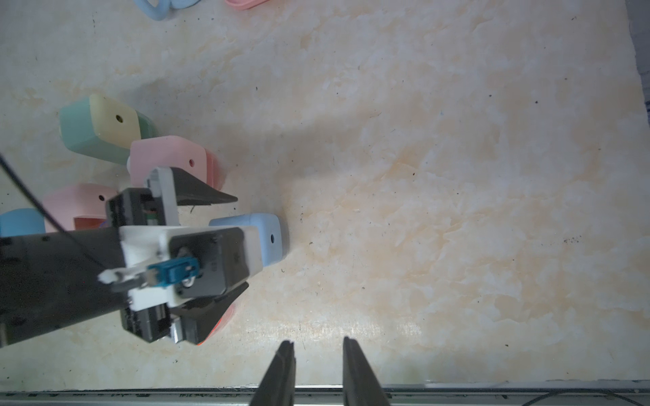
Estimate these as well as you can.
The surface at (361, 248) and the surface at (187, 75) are 14 inches apart.
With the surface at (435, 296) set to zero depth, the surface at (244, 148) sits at 2 inches.
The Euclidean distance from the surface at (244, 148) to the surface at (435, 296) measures 12 inches.
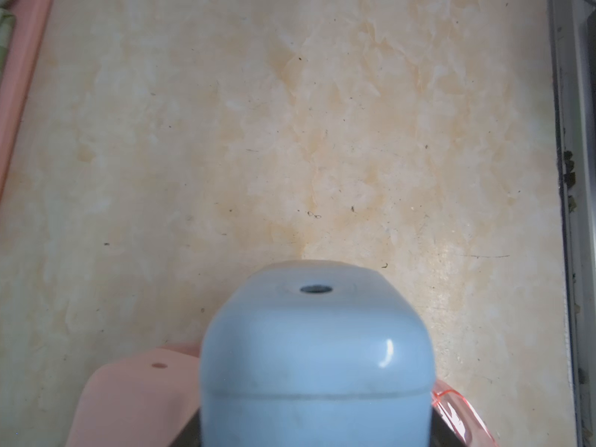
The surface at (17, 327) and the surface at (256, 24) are 13 inches apart.
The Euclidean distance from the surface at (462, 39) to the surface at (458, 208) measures 6 inches.
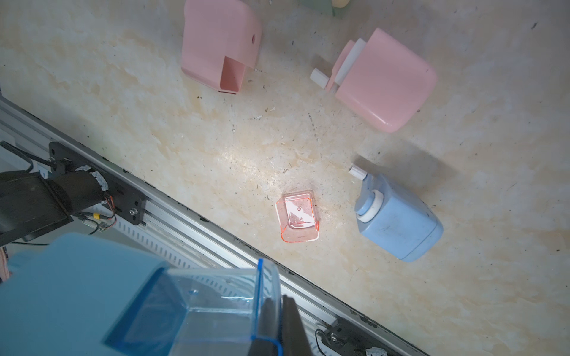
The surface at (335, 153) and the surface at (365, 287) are 8 inches apart.
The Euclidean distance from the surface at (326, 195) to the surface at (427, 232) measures 5 inches.
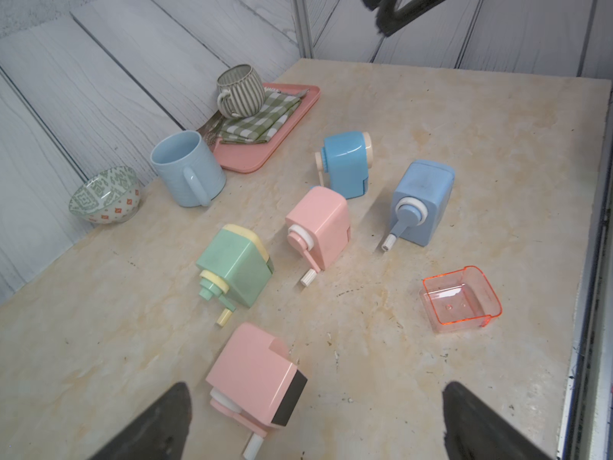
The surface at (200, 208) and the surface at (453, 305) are 16 inches apart.
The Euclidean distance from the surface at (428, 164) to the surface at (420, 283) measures 5 inches.
